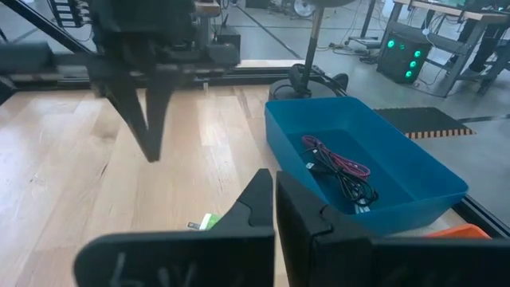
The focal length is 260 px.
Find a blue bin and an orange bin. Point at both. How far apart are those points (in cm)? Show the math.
Blue bin: pixel (420, 188), depth ≈ 36.7 cm
Orange bin: pixel (468, 230), depth ≈ 26.7 cm
Offset in the image plane ≈ 2.9 cm
Depth offset = 36.7 - 26.7 = 10.0 cm
Total distance = sqrt(offset in the image plane^2 + depth offset^2) = sqrt(2.9^2 + 10.0^2) = 10.4 cm
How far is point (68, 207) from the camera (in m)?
0.32
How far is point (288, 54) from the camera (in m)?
3.25
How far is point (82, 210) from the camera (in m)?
0.32
